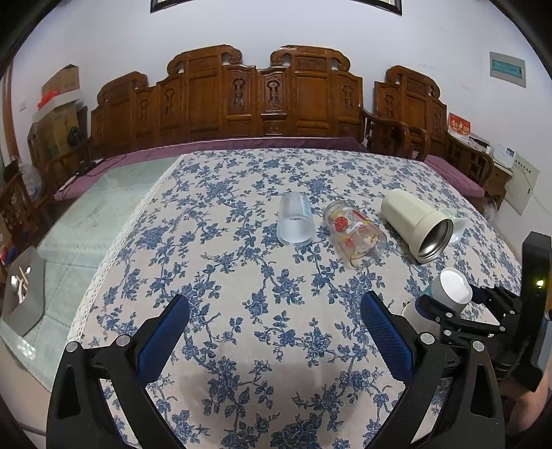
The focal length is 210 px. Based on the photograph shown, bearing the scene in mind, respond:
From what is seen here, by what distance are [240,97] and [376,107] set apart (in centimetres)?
93.2

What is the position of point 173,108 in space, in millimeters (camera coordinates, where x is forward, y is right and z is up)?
(1131, -697, 858)

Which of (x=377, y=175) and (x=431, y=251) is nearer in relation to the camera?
(x=431, y=251)

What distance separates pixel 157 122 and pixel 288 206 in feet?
4.576

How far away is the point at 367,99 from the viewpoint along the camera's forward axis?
3.853 feet

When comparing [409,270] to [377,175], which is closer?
[409,270]

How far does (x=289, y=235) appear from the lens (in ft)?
1.094

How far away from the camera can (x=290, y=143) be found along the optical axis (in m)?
1.116

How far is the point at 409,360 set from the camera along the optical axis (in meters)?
0.058

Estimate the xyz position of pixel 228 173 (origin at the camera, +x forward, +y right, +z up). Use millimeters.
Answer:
(548, -126, 166)

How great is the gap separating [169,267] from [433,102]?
76.26 inches

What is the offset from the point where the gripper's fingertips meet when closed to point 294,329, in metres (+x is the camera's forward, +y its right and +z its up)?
(0.101, 0.022, -0.076)

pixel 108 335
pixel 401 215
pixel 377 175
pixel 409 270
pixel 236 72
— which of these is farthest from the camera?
pixel 236 72

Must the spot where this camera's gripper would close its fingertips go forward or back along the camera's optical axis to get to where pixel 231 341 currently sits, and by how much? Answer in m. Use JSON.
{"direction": "forward", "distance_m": 0.085}

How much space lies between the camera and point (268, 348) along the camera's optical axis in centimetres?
21.0

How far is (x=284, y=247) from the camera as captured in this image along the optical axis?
335mm

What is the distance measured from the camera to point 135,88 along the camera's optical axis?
1.026 metres

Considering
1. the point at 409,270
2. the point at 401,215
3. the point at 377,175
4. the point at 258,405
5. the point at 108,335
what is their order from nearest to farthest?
the point at 258,405, the point at 108,335, the point at 409,270, the point at 401,215, the point at 377,175

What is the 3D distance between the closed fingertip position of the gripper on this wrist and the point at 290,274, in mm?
166

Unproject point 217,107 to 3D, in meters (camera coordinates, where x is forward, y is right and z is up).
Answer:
(1.158, -0.375, 0.824)

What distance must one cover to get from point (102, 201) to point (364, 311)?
68.8 centimetres

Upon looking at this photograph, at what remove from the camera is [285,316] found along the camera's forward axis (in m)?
0.244

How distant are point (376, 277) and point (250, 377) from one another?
0.724ft

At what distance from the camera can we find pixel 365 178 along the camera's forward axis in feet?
1.778

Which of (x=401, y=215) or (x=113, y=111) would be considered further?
(x=113, y=111)

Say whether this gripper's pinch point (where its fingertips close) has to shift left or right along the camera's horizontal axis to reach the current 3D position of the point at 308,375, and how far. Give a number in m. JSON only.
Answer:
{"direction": "right", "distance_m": 0.035}

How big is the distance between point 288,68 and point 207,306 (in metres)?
1.416
